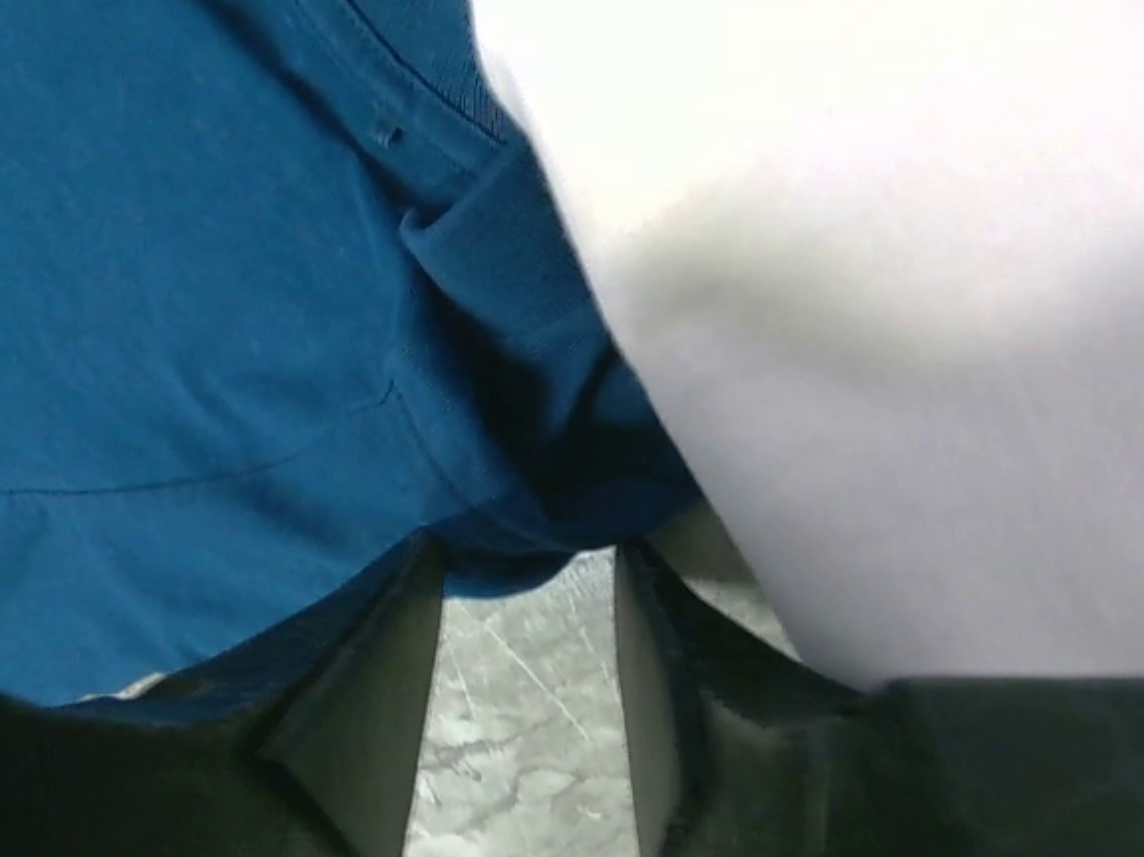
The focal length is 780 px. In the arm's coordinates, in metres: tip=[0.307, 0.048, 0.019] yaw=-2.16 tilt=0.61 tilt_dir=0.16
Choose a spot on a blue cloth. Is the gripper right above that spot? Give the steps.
Blue cloth: at (247, 315)
Going straight down, the gripper lands at: (525, 548)
Gap right in the picture ≈ -0.065 m
Gap up in the picture ≈ 0.037 m
Picture right, in the arm's axes = (cos(yaw), sin(yaw)) = (cos(-2.16), sin(-2.16)) = (-0.556, -0.831)
Picture up, in the arm's axes = (-sin(yaw), cos(yaw)) = (0.831, -0.556)
Move = gap right × picture right + gap up × picture up = -0.065 × (-0.556, -0.831) + 0.037 × (0.831, -0.556) = (0.067, 0.033) m
New position = tip + move = (0.307, 0.048) + (0.067, 0.033) = (0.374, 0.081) m
Length of the move = √(0.067² + 0.033²) = 0.075 m
Lined up (within 0.02 m)? 0.075 ≥ 0.02, so no
